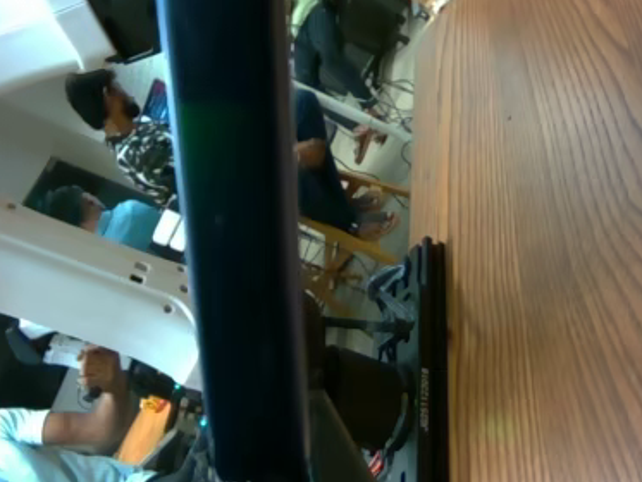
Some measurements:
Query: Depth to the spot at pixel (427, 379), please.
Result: 40.4 centimetres
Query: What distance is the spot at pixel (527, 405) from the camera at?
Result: 33.3 centimetres
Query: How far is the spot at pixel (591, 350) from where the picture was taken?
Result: 30.8 centimetres
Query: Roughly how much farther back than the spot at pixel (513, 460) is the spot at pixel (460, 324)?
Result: 9.7 centimetres
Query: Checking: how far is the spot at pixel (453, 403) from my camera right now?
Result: 39.7 centimetres
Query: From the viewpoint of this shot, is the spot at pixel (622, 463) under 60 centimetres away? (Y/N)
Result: Y
